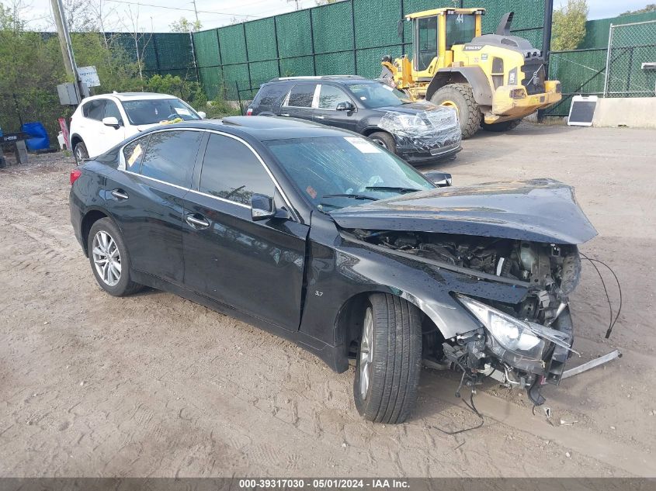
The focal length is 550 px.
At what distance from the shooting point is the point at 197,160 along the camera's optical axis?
14.3 feet

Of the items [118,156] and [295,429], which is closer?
[295,429]

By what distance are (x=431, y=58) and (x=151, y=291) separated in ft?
42.2

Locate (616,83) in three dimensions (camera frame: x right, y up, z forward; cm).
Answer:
(941, 529, 1800)

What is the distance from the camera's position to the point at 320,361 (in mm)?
4027

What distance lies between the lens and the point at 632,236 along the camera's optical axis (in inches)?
252

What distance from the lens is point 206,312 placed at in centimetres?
491

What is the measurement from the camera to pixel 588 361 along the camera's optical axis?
3854mm

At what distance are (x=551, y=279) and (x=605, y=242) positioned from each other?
3718 mm

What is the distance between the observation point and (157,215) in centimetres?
446

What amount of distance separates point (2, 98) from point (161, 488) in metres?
19.0

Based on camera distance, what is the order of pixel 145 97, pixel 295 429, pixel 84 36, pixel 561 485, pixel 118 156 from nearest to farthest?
pixel 561 485
pixel 295 429
pixel 118 156
pixel 145 97
pixel 84 36

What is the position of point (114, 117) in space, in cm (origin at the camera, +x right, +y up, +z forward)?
(-427, 256, 1105)

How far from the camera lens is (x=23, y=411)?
355 cm

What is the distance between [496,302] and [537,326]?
246 mm

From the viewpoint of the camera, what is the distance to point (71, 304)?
521cm

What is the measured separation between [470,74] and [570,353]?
1261 centimetres

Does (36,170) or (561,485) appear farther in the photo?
(36,170)

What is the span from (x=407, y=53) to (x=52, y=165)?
526 inches

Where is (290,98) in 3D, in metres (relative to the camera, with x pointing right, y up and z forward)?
(-0.82, 3.23, 12.09)

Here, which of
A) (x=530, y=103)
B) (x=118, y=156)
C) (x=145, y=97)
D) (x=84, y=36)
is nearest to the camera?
(x=118, y=156)

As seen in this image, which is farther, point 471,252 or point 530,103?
point 530,103

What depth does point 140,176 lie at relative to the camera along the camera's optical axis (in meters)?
4.77
